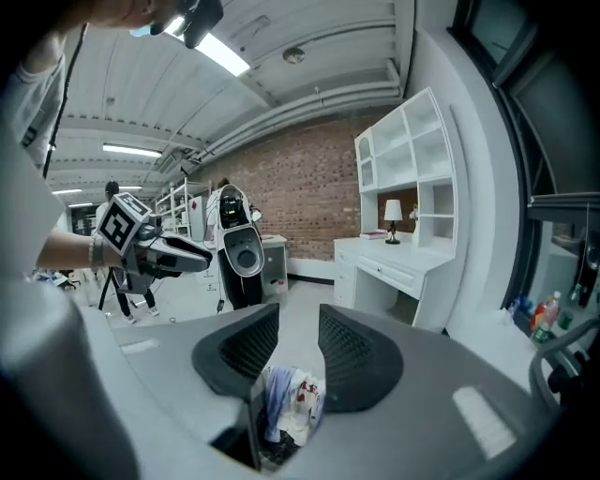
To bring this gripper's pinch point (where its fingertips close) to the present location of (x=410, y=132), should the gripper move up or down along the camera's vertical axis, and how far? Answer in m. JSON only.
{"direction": "up", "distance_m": 0.794}

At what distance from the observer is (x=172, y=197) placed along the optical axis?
9.014 ft

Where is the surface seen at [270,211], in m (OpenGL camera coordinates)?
(-0.445, 0.331, -2.315)

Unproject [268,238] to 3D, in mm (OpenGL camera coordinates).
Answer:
(-396, -100, -1928)

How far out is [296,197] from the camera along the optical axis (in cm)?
208.9

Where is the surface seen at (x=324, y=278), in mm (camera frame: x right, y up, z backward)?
(408, -706, -2020)

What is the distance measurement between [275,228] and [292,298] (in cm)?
114.0

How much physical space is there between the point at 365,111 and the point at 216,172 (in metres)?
3.070

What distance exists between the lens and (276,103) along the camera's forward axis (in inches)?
68.78

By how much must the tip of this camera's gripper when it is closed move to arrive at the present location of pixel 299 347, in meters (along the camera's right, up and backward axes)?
(0.025, -0.869, -0.836)

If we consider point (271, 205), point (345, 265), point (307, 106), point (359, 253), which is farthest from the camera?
point (271, 205)

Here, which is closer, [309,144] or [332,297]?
[332,297]

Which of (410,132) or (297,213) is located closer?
(410,132)

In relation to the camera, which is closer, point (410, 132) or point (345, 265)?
point (410, 132)

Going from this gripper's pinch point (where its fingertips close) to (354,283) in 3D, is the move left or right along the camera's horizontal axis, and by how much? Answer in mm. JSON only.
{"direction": "right", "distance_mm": 500}

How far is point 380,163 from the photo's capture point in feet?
3.902

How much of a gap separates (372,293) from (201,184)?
3.590m

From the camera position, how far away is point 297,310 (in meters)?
1.435

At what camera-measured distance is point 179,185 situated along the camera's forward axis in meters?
3.523

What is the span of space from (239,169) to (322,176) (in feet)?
5.402

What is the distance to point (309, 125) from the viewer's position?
1852 mm

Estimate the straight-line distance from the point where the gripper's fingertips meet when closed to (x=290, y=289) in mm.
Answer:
1980

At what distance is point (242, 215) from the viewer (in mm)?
1249

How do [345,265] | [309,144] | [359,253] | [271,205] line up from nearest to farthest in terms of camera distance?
1. [359,253]
2. [345,265]
3. [309,144]
4. [271,205]

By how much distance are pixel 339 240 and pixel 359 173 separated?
30.49 inches

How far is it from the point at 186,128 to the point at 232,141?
103.9 cm

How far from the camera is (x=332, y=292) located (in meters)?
1.749
